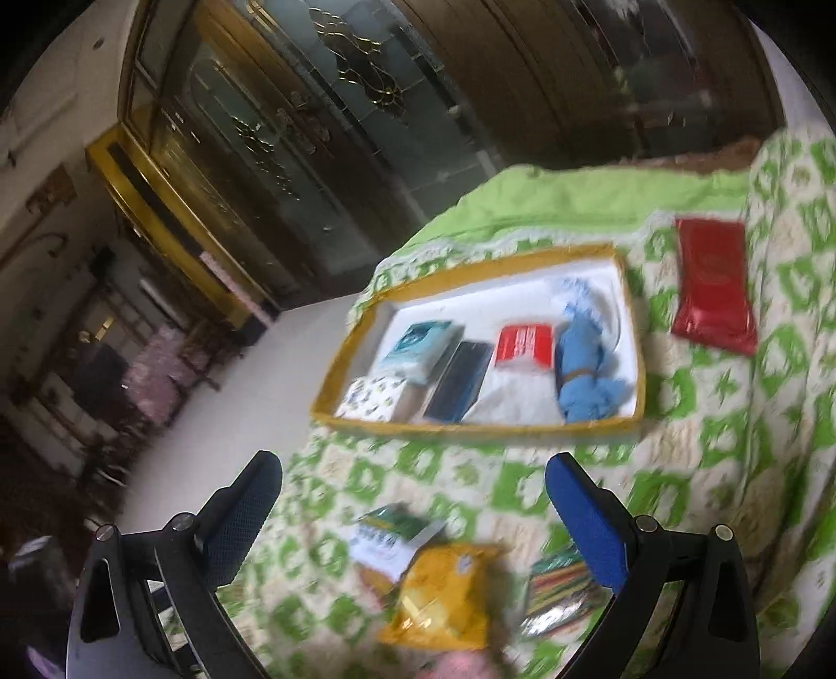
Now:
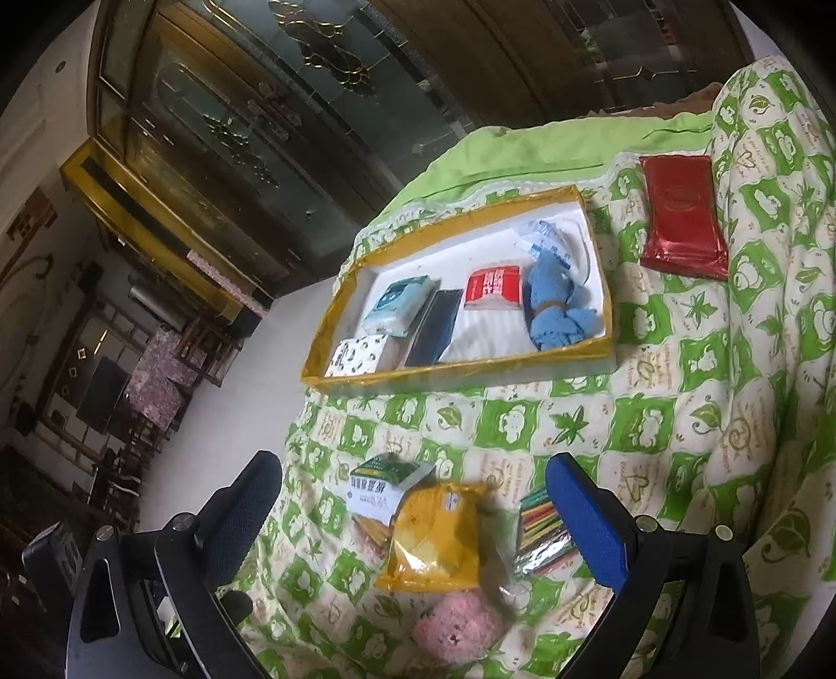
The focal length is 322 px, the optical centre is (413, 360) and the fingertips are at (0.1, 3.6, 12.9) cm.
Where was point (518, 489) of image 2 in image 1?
[531, 555]
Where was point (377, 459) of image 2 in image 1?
[387, 510]
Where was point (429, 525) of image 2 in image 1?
[440, 586]
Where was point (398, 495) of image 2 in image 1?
[410, 553]
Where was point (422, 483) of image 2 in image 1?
[434, 542]
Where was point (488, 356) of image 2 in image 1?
[513, 420]
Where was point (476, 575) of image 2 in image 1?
[484, 639]
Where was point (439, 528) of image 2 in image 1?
[449, 590]
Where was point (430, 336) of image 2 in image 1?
[453, 388]
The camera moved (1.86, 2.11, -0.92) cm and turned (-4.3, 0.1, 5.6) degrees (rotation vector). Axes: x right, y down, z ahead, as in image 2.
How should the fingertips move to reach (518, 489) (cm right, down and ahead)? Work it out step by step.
Same point in image 1: (531, 555)
Lens distortion: too large to triangulate
Depth ≈ 18.7 cm
Right of the camera ≈ 6.8 cm
Down from the camera ≈ 8.3 cm
Offset = (right, down, depth) − fingertips = (6.8, 8.3, 18.7) − (0.1, 3.6, 12.9) = (6.7, 4.7, 5.8) cm
Would closing now pinch that exact spot? no
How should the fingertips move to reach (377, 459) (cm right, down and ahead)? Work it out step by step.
Same point in image 1: (387, 510)
Lens distortion: too large to triangulate
Depth ≈ 24.1 cm
Right of the camera ≈ -2.8 cm
Down from the camera ≈ 7.8 cm
Offset = (right, down, depth) − fingertips = (-2.8, 7.8, 24.1) − (0.1, 3.6, 12.9) = (-2.9, 4.2, 11.2) cm
Would closing now pinch that exact spot? no
